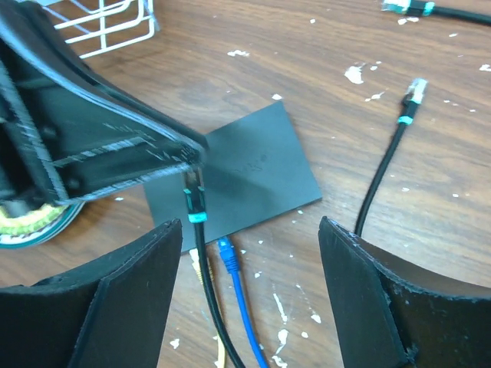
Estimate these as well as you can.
### With only the camera's flash as light, would the black switch at (253, 165) receive less flash light than the plug at (196, 201)?
Yes.

### With depth measured from the camera, does `depth(the plug at (196, 201)) > depth(the black switch at (253, 165))` hold?
No.

